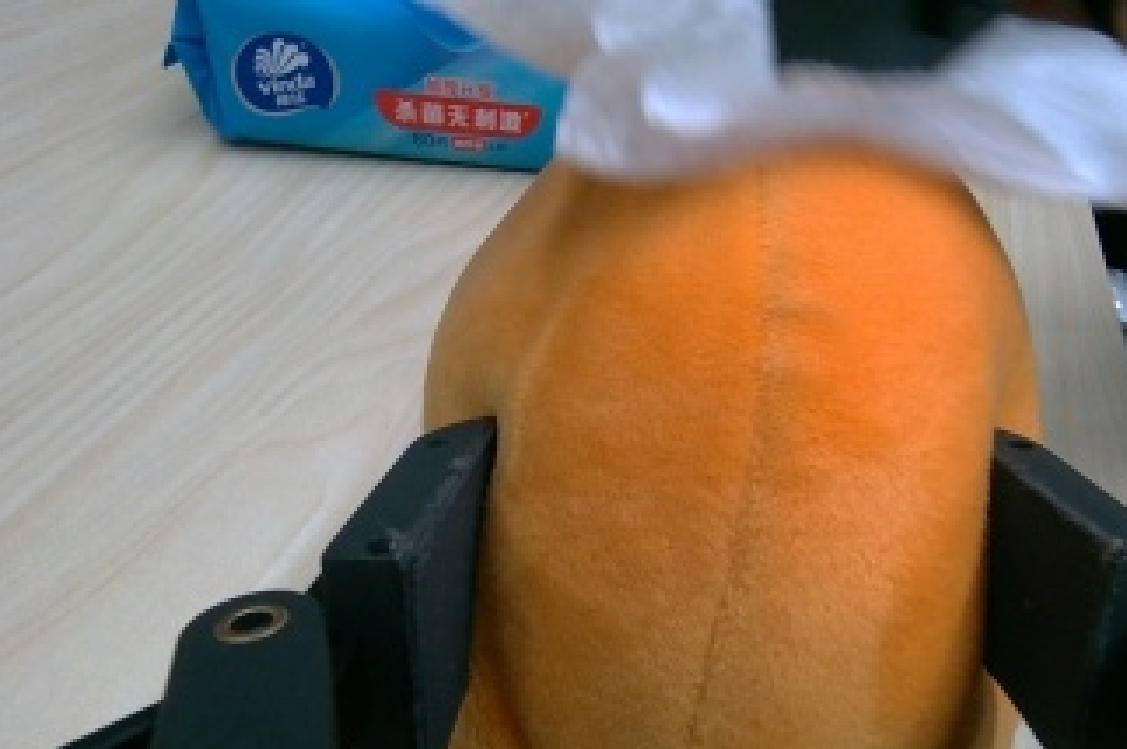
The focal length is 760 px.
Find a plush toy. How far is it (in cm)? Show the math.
Position in the image: (729, 341)
Edge pixels: (491, 490), (985, 490)
Span in the image = 985 - 491 = 494 px
Real span ≈ 5.1 cm
Distance from the camera = focal length * real span / span in the image = 760 * 5.1 / 494 = 7.8 cm
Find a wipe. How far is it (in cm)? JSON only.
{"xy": [1044, 113], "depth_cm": 9.6}
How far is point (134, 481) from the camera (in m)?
0.185
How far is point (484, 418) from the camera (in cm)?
8.8
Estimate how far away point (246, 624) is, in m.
0.064
